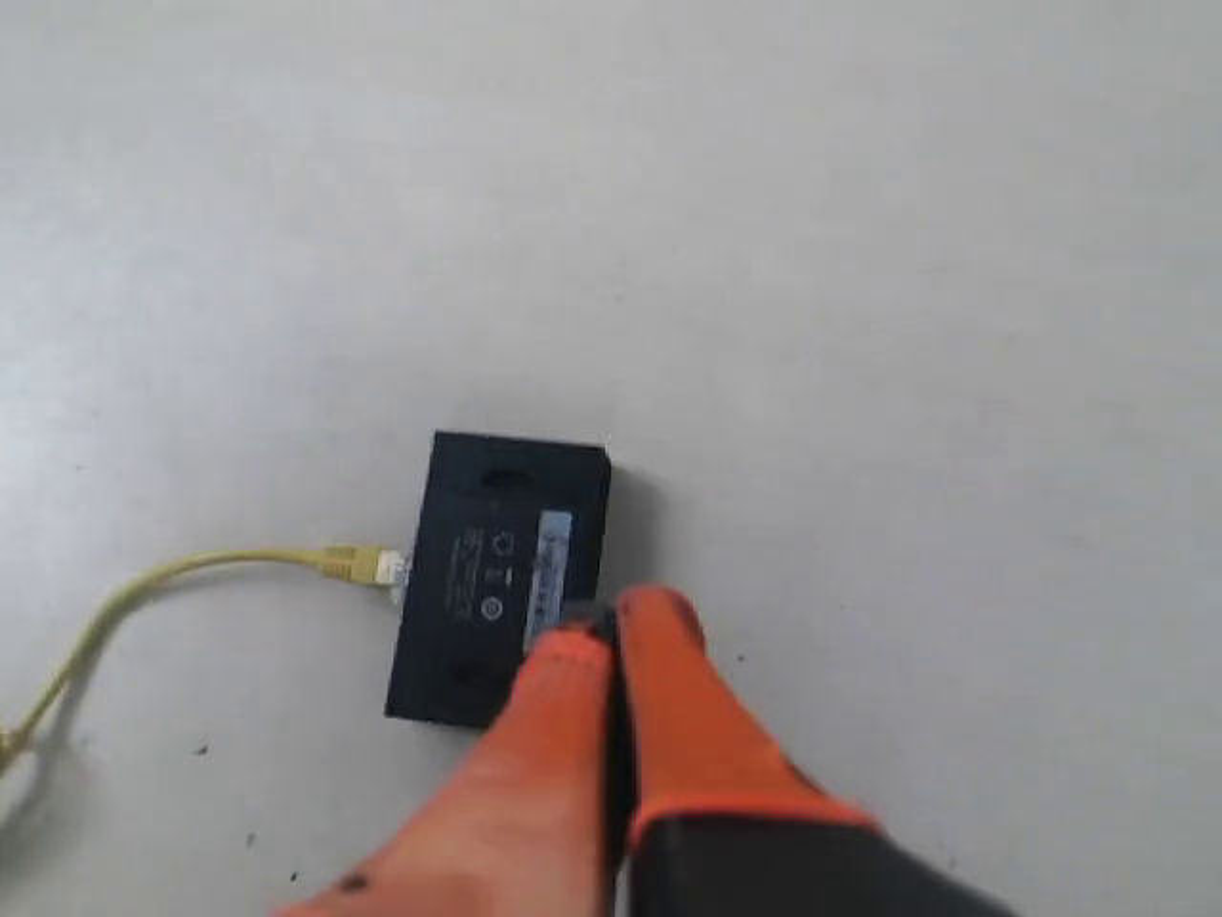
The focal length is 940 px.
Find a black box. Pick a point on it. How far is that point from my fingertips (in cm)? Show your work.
Where the fingertips would meet: pixel (621, 684), depth ≈ 12.0 cm
Black box: pixel (516, 507), depth ≈ 27.5 cm
Ahead = object depth − fingertip depth = 27.5 − 12.0 = 15.5 cm
Right of the fingertips ≈ -2.9 cm
Down from the fingertips ≈ -0.8 cm
Total distance = √(ahead² + right² + down²) = √(15.5² + (-2.9)² + (-0.8)²) = 15.8 cm
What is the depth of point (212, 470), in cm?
32.0
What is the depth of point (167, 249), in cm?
33.9
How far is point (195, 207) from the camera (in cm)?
34.0
